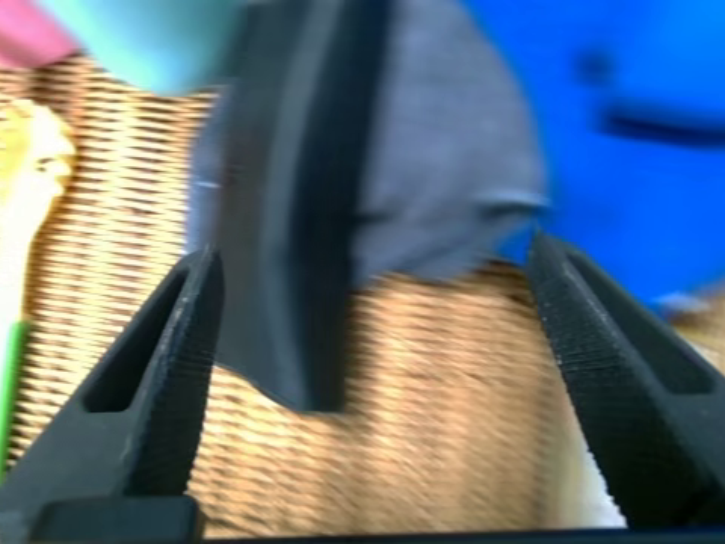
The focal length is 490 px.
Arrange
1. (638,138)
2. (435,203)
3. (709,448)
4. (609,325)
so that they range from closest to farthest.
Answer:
(709,448) < (609,325) < (638,138) < (435,203)

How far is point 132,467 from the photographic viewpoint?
0.229 ft

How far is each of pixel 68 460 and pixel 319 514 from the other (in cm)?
16.0

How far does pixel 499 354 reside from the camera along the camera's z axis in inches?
8.70

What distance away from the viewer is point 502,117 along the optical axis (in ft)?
0.599

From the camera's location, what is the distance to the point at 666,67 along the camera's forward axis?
15.8cm

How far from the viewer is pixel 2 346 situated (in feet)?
0.665

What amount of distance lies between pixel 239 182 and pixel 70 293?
0.100 metres

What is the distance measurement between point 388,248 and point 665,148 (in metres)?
0.102

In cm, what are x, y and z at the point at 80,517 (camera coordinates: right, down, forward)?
(-3.7, 3.3, 6.2)

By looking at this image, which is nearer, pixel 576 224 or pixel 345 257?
pixel 576 224

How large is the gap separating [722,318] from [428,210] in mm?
128

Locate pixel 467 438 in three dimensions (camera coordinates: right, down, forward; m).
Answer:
(0.045, 0.072, 0.214)

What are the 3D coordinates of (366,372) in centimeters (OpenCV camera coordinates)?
(0.1, 4.5, 21.9)

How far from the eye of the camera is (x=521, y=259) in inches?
7.49

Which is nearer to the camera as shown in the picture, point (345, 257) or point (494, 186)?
point (494, 186)

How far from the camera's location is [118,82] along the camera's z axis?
0.777 ft

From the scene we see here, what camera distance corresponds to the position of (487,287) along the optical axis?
0.225 m

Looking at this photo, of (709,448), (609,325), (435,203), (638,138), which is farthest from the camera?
(435,203)

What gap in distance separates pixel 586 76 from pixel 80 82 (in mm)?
231

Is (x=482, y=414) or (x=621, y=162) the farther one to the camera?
(x=482, y=414)

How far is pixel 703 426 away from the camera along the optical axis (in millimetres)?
75

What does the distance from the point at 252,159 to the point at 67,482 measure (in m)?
0.153
